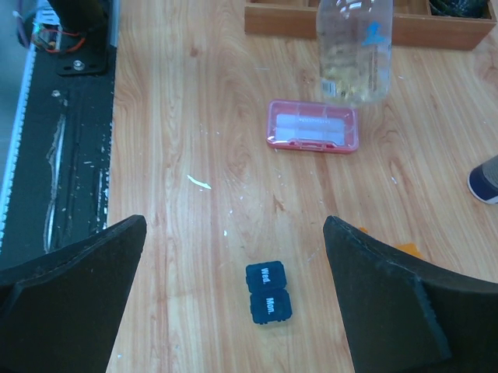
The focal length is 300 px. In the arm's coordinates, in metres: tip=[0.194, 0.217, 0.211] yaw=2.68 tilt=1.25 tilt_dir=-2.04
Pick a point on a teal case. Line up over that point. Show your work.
Teal case: at (270, 292)
Spot straight below the gripper: (235, 270)
Gap right in the image: about 0.036 m
Gap up in the image: about -0.025 m
Image right, in the arm's axes = (cos(yaw), sin(yaw)) = (cos(2.68), sin(2.68)) = (-0.895, 0.445)
Image up, in the arm's axes = (-sin(yaw), cos(yaw)) = (-0.445, -0.895)
Move = gap right * image right + gap up * image up = 0.036 * (-0.895, 0.445) + (-0.025) * (-0.445, -0.895) = (-0.021, 0.038) m
Goal = tip + move = (0.194, 0.217) + (-0.021, 0.038) = (0.173, 0.255) m
Distance to move = sqrt((-0.021)^2 + 0.038^2) = 0.043 m
Lined up before the move (within 0.02 m)? 0.043 >= 0.02, so no
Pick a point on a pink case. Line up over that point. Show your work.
Pink case: at (311, 128)
Spot straight below the gripper: (235, 270)
Gap right in the image: about 0.094 m
Gap up in the image: about 0.173 m
Image right, in the arm's axes = (cos(yaw), sin(yaw)) = (cos(2.68), sin(2.68)) = (-0.895, 0.445)
Image up, in the arm's axes = (-sin(yaw), cos(yaw)) = (-0.445, -0.895)
Move = gap right * image right + gap up * image up = 0.094 * (-0.895, 0.445) + 0.173 * (-0.445, -0.895) = (-0.161, -0.113) m
Goal = tip + move = (0.194, 0.217) + (-0.161, -0.113) = (0.033, 0.104) m
Distance to move = sqrt((-0.161)^2 + (-0.113)^2) = 0.197 m
Lined up before the move (within 0.02 m)? 0.197 >= 0.02, so no
